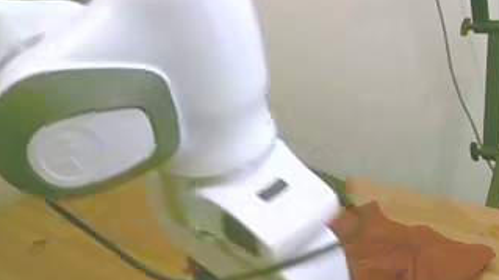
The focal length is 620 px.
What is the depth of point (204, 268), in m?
0.53
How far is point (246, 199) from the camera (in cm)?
39.4
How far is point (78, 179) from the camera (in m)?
0.36
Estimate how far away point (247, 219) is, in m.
0.39
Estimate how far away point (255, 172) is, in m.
0.41
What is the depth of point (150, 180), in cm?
51.7
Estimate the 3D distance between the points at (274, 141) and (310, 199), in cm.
5.5
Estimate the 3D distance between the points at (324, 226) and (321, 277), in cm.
3.3
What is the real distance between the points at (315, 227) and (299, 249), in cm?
2.0
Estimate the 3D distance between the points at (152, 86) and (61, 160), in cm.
6.7
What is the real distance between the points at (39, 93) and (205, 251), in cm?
21.4
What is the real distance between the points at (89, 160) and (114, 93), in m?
0.04
